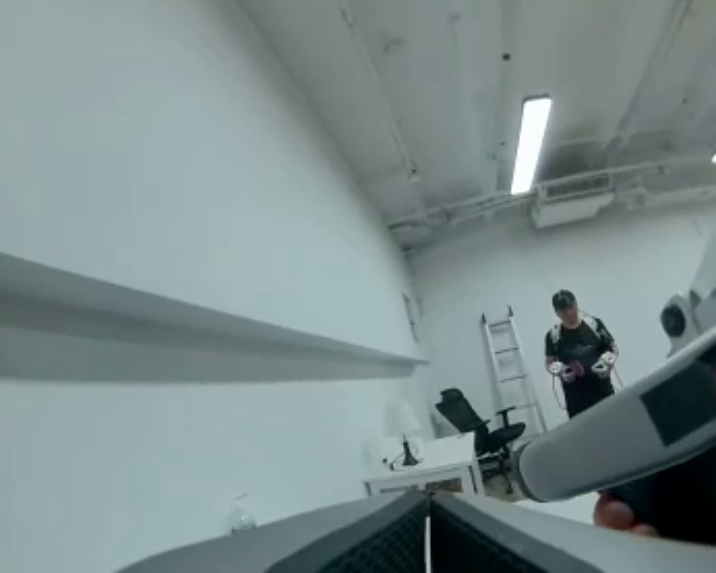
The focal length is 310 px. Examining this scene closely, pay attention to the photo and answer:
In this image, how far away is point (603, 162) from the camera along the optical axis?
10.864 ft

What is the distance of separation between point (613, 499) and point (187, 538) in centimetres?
81.9

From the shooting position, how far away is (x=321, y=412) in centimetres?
127.9

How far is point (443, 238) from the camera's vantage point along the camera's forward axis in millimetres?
4410

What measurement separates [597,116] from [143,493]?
4.139 metres

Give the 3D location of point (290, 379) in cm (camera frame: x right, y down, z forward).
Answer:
(-26.1, 34.4, 115.2)

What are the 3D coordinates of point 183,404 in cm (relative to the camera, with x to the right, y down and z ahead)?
(-42.7, 26.4, 68.5)

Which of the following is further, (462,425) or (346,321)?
(462,425)

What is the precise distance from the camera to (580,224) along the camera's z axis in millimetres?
3779

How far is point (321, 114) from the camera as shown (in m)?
2.102

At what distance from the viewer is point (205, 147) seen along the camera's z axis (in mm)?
825

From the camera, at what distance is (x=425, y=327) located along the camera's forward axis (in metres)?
4.160

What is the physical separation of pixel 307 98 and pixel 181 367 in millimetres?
1859

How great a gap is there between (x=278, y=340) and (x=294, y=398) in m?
0.235

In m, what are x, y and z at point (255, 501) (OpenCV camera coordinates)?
(-0.318, 0.596, 0.761)

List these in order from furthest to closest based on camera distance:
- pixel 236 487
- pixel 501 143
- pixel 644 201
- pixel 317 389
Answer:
pixel 644 201 > pixel 501 143 > pixel 317 389 > pixel 236 487

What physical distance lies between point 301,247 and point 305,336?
36.1 cm

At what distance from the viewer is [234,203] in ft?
2.970

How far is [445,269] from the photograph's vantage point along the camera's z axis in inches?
168.29

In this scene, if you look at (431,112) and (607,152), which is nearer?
(431,112)

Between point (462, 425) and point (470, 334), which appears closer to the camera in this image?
point (462, 425)

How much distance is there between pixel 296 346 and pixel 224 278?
1.918 ft

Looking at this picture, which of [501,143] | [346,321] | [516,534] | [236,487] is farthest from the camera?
[501,143]
